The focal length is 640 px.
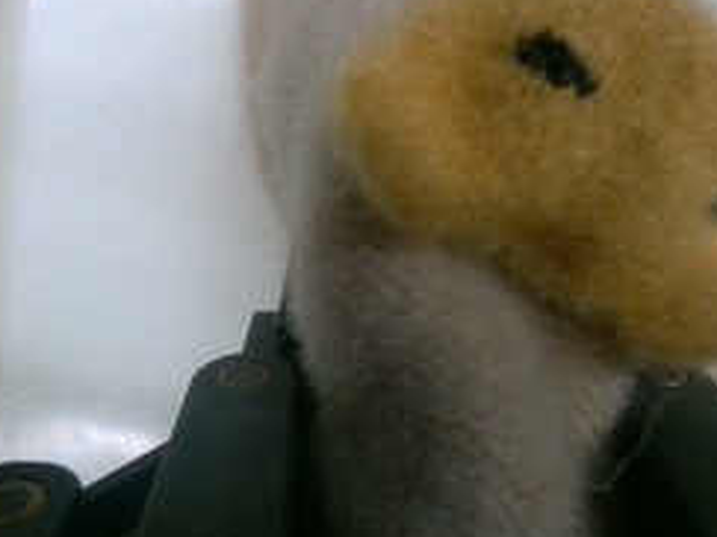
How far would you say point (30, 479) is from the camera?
0.211 ft

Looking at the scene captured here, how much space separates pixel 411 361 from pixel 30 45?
0.12 metres

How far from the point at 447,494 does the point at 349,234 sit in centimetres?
2.9

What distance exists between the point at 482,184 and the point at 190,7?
10.7cm

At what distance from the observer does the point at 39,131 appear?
5.50 inches

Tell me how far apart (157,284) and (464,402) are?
0.10 m

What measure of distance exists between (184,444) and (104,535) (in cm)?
1.4

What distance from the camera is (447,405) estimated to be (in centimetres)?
6.4

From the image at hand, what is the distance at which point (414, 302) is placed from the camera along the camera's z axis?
0.217ft

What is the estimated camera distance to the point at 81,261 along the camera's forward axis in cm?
14.3

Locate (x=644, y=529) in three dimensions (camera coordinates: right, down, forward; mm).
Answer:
(30, 28, 66)

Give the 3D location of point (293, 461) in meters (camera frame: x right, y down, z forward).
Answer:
(-0.007, 0.020, 0.067)

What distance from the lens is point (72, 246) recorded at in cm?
14.3

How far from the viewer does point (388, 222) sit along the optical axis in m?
0.07

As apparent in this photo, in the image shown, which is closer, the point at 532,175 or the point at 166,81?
the point at 532,175

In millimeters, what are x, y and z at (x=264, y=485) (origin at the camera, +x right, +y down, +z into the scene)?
(-9, 21, 62)

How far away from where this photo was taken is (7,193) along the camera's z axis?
139 millimetres

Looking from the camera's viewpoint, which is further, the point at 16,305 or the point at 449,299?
the point at 16,305

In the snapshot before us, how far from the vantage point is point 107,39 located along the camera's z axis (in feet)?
0.47

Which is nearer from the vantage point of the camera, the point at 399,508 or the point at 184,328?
the point at 399,508
